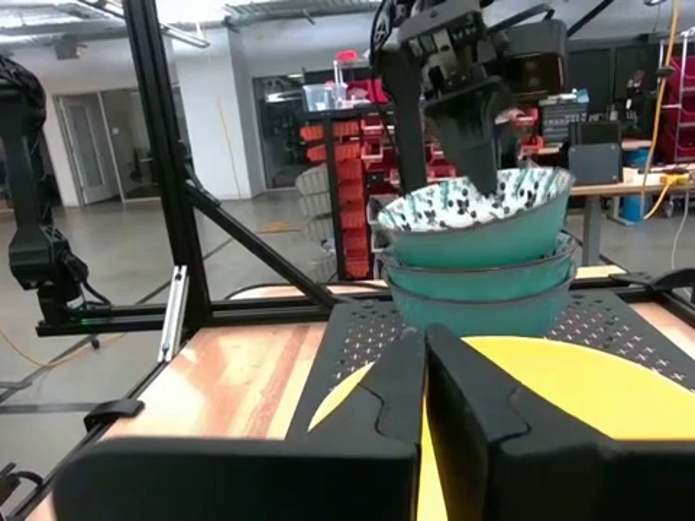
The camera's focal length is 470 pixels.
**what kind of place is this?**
A robotics lab or workshop

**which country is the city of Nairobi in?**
Kenya

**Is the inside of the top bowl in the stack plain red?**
No, it's white with dark speckles

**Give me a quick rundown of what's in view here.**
A stack of teal bowls with dark rims sits on a wooden work table, with a black robot arm reaching down to the top one, which has a speckled white inside. A flat yellow round item is in front, partly hidden by the black gripper fingers at the bottom. Behind are black frame rails, racks of red bins and other workbenches.

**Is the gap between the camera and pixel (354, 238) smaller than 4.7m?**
Yes

